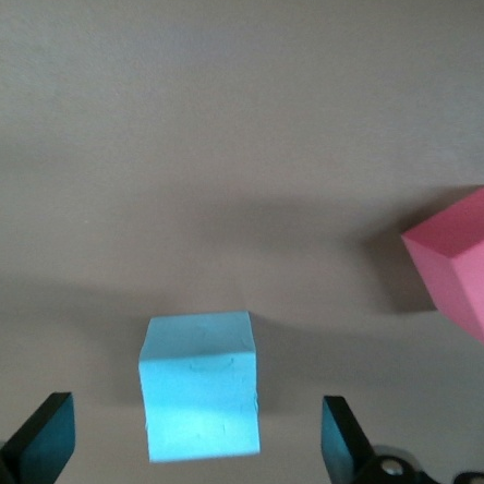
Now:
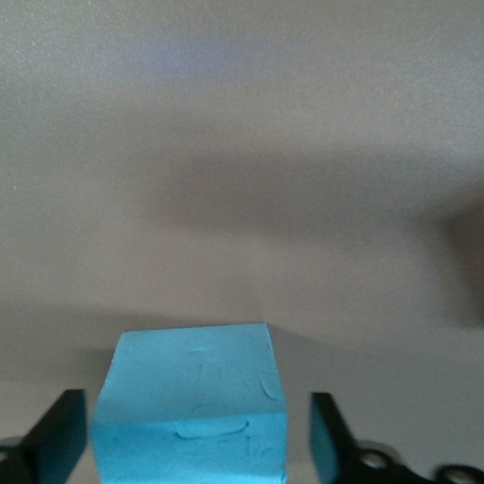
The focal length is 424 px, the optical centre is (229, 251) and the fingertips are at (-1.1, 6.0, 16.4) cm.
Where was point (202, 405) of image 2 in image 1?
[206, 350]
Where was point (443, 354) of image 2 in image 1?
[370, 333]
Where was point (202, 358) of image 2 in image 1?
[205, 329]
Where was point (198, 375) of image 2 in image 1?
[203, 337]
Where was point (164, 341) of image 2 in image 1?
[180, 322]
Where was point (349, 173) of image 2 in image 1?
[299, 211]
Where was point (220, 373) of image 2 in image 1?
[217, 335]
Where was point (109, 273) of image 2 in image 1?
[144, 277]
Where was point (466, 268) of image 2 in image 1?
[379, 273]
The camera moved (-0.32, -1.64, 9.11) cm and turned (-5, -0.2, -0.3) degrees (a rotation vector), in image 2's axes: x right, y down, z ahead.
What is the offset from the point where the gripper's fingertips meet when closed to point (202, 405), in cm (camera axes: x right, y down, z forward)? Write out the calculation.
In image 1: (206, 350)
Lens distortion: small
Corrected for the turn = (206, 350) rotated by (5, 0.2, 0.3) degrees = (207, 312)
Disparity in y = 312 − 405 = -93 px
Pixels from centre = 312 − 251 = 61 px
Depth = (focal length × move down − pixels from centre × move ahead) ÷ disparity = (424 × (-1.64) − 61 × 9.11) ÷ (-93) = (-695.36 − 555.71) ÷ (-93) = -1251.07 ÷ (-93) = 13.5 cm
Right of the camera = (x − centre x) × depth ÷ focal length = (202 − 229) × 13.5 ÷ 424 = -0.9 cm
Down from the camera = (y − centre y) × depth ÷ focal length = (405 − 251) × 13.5 ÷ 424 = 4.9 cm
From the fingertips = (right, down, depth) − fingertips = (-0.9, 4.9, 13.5) − (-1.1, 6.0, 16.4) = (0.2, -1.1, -2.9) cm
Between the fingers? maybe
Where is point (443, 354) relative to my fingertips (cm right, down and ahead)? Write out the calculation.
In image 1: (370, 333)
Lens distortion: small
Corrected for the turn = (370, 333) rotated by (5, 0.2, 0.3) degrees = (369, 296)
Disparity in x = 369 − 443 = -74 px
Pixels from centre = 369 − 229 = 140 px
Depth = (focal length × move right − pixels from centre × move ahead) ÷ disparity = (424 × (-0.32) − 140 × 9.11) ÷ (-74) = (-135.68 − 1275.4) ÷ (-74) = -1411.08 ÷ (-74) = 19.1 cm
Right of the camera = (x − centre x) × depth ÷ focal length = (443 − 229) × 19.1 ÷ 424 = 9.6 cm
Down from the camera = (y − centre y) × depth ÷ focal length = (354 − 251) × 19.1 ÷ 424 = 4.6 cm
From the fingertips = (right, down, depth) − fingertips = (9.6, 4.6, 19.1) − (-1.1, 6.0, 16.4) = (10.7, -1.4, 2.7) cm
Between the fingers? no
